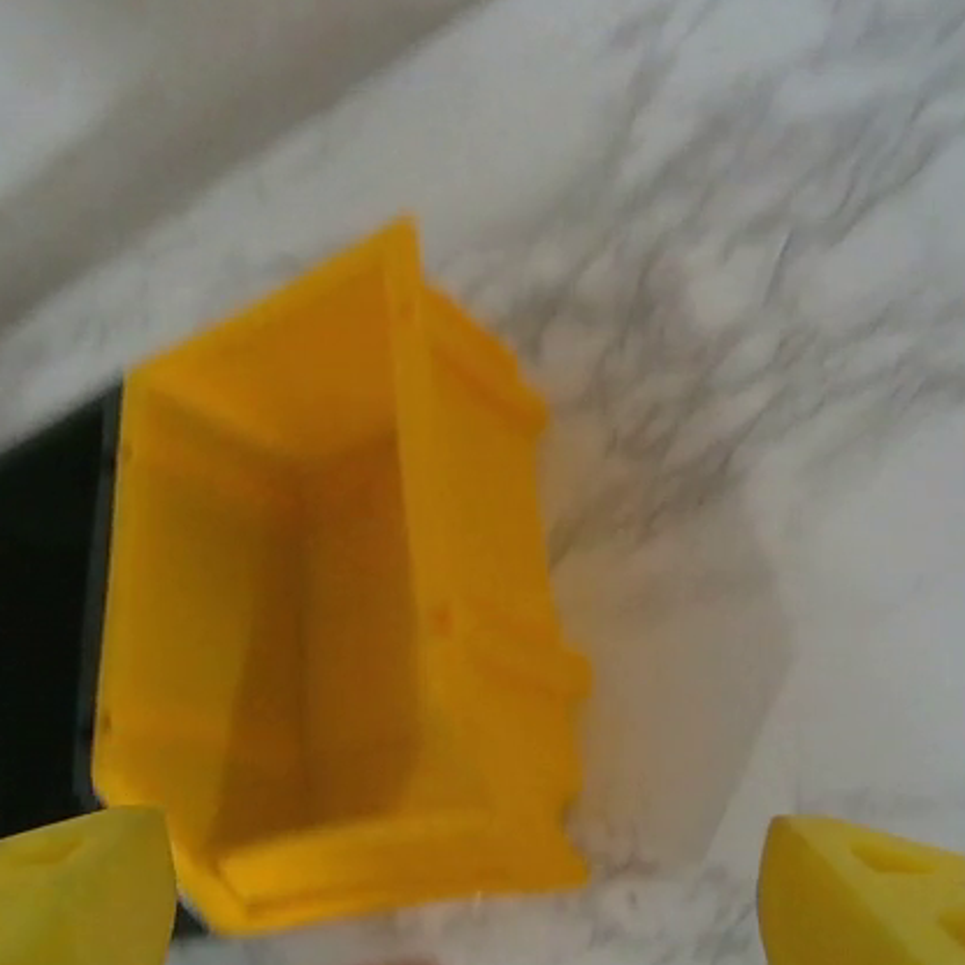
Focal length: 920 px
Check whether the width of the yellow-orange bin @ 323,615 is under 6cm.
No.
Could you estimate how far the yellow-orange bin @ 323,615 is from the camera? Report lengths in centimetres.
32.6cm.
